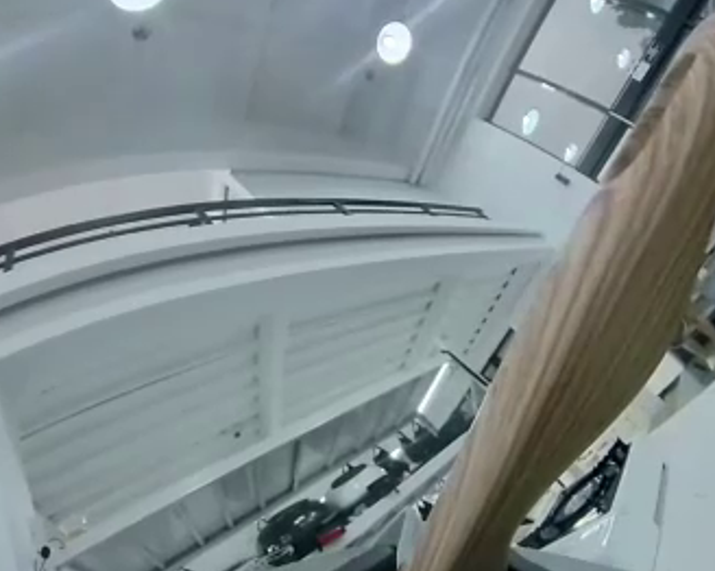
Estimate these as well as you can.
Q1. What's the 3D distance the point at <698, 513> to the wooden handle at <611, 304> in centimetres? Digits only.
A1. 48.3

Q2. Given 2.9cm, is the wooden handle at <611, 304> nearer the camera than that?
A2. no

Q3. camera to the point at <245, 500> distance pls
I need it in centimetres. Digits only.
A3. 125.2

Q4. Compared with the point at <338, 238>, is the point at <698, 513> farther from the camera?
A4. no

